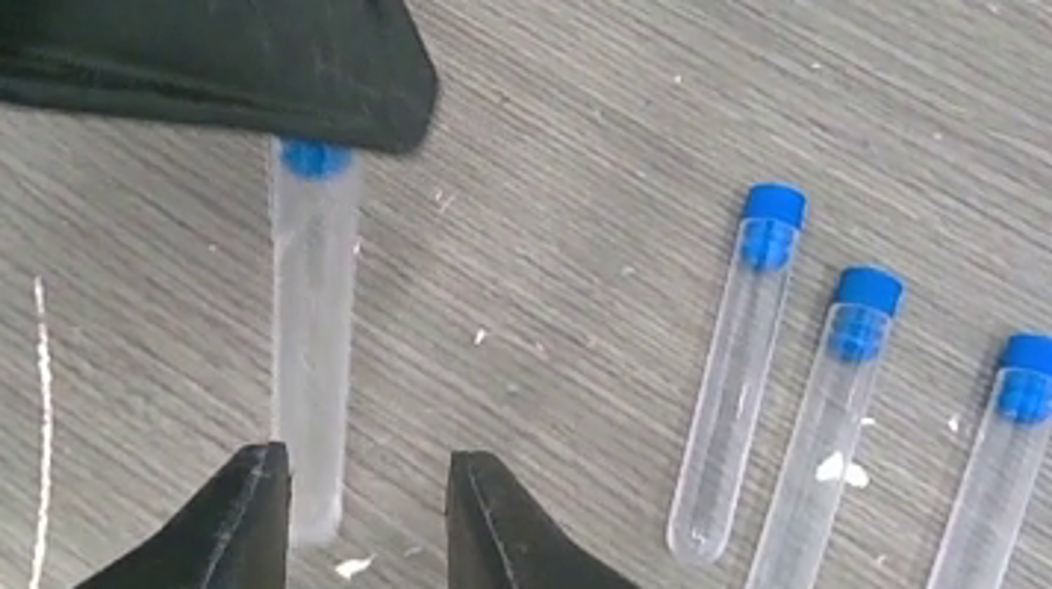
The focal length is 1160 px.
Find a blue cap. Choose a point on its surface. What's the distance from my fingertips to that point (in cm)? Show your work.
Where the fingertips would meet: at (365, 476), depth ≈ 14.9 cm
Blue cap: at (864, 295), depth ≈ 24.6 cm
Forward = object depth - fingertip depth = 24.6 - 14.9 = 9.7 cm
Right of the fingertips ≈ 10.5 cm
Down from the fingertips ≈ -2.7 cm
Total distance = √(forward² + right² + down²) = √(9.7² + 10.5² + (-2.7)²) = 14.5 cm
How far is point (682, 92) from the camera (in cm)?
27.1
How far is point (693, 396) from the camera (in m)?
0.252
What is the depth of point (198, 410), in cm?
25.6
